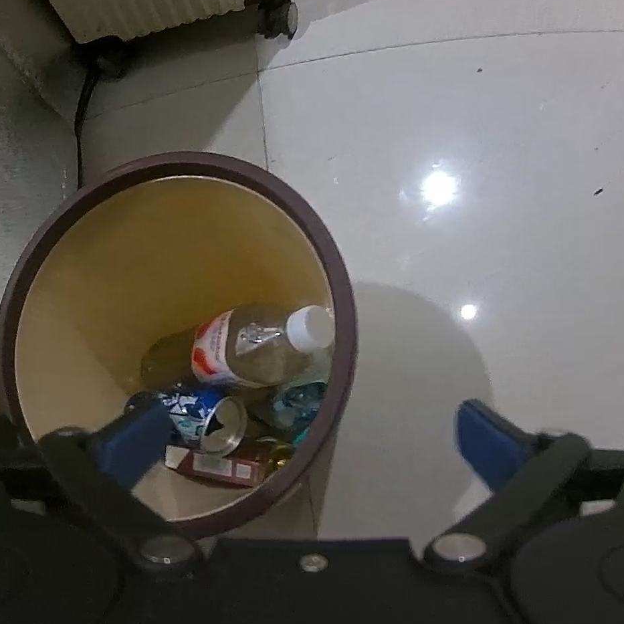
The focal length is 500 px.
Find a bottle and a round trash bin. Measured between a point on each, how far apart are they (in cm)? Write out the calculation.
Bottle: pixel (252, 345), depth ≈ 37.2 cm
Round trash bin: pixel (178, 239), depth ≈ 37.8 cm
Offset in the image plane ≈ 10.0 cm
Depth offset = 37.8 − 37.2 = 0.6 cm
Distance = √(offset in the image plane² + depth offset²) = √(10.0² + 0.6²) = 10.0 cm
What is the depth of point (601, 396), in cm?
46.8
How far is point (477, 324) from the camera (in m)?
0.52
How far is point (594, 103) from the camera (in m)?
0.58
